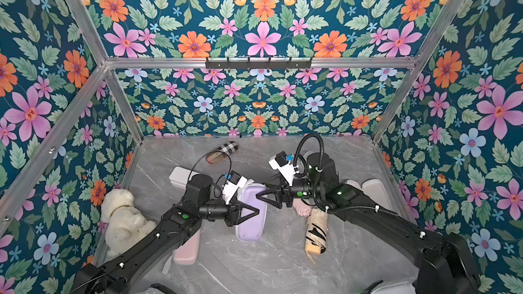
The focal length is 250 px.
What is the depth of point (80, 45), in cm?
84.4
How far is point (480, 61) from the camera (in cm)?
71.9
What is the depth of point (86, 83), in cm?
86.0
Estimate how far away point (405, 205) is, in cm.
103.8
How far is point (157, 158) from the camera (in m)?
1.148
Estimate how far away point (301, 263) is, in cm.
85.5
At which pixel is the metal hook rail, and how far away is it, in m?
(227, 65), 0.936 m
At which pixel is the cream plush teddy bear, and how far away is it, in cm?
(126, 227), 82.7 cm
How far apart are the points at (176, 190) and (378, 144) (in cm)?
100.8
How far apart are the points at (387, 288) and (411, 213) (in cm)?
54.7
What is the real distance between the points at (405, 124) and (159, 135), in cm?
113.9
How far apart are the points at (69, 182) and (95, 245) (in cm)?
27.5
